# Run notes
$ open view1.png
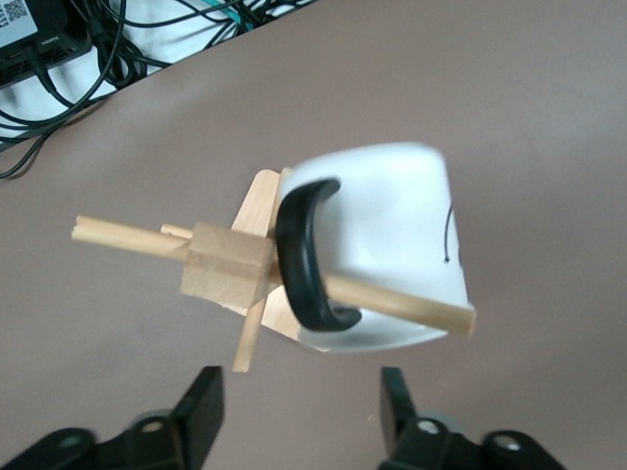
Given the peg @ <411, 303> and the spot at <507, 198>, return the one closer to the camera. peg @ <411, 303>
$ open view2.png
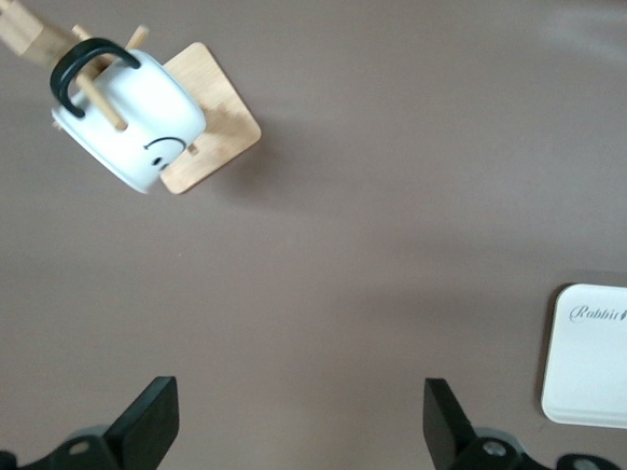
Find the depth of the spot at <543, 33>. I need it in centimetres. 58.7
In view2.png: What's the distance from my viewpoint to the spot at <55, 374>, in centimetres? 66.0
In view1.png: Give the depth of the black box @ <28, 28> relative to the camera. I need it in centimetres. 49.9
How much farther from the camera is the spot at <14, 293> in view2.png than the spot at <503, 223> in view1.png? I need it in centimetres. 17.8
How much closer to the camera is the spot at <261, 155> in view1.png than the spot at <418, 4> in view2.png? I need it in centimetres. 10.4
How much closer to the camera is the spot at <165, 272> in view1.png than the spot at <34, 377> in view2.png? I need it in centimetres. 17.7
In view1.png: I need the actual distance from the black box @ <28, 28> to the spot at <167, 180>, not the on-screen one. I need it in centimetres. 24.1
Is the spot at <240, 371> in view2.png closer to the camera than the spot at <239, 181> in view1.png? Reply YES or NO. NO
